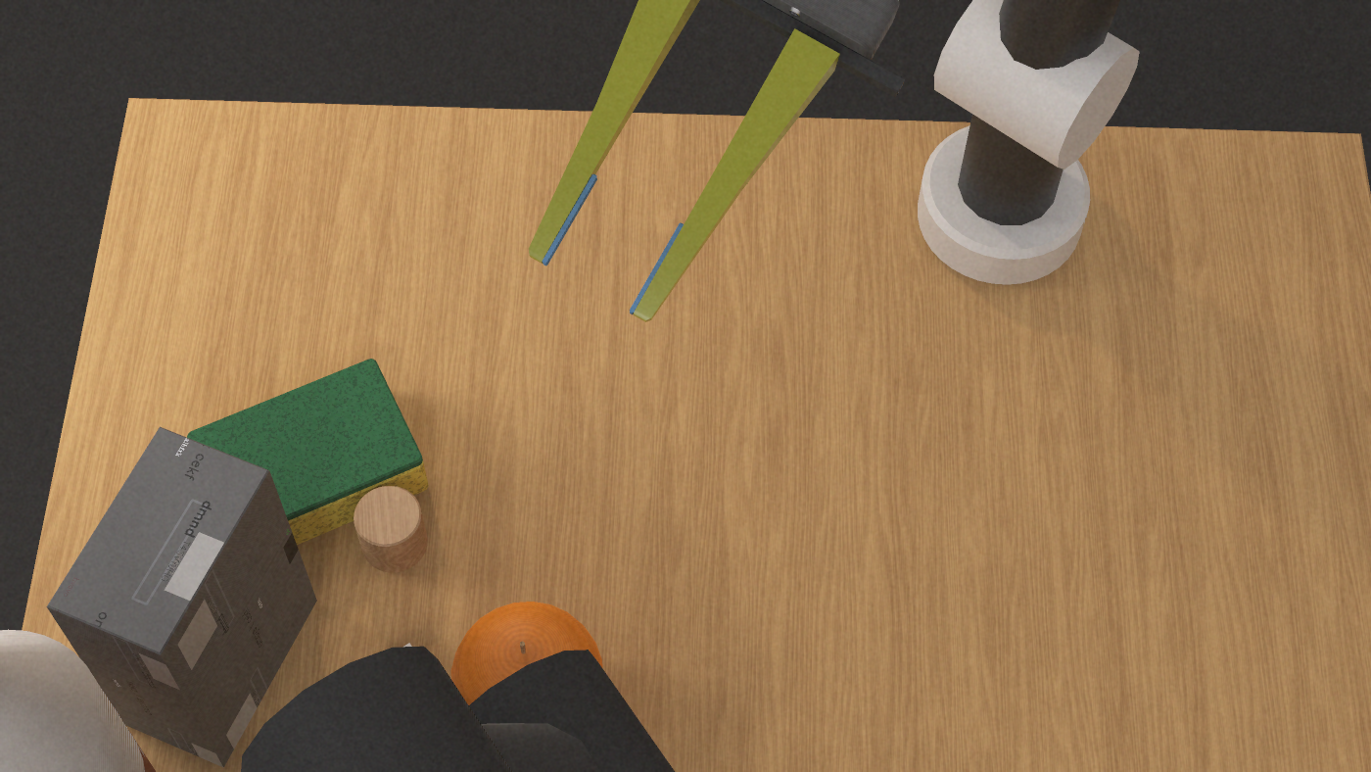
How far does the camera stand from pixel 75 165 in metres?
2.06

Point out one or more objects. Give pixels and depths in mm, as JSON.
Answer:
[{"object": "cylinder", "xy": [391, 529], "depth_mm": 1089}]

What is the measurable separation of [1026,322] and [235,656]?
0.49 meters

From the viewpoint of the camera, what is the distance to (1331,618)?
1107 mm

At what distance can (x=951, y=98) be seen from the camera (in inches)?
43.96

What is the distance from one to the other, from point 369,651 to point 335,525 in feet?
0.25

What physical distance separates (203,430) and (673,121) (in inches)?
13.70

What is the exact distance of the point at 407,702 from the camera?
75.1 cm

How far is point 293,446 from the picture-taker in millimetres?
1111

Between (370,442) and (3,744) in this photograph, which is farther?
(370,442)

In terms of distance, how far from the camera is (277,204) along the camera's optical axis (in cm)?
123.3

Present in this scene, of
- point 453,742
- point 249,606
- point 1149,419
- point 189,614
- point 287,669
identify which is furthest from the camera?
point 1149,419

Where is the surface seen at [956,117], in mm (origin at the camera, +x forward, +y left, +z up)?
(2097, -275, 273)

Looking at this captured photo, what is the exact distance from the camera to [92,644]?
3.149 feet

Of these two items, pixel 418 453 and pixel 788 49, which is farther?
pixel 418 453

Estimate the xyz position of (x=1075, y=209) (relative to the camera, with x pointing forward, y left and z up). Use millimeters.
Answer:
(1194, -226, 102)

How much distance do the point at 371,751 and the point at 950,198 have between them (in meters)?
0.58

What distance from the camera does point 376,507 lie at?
1095 millimetres
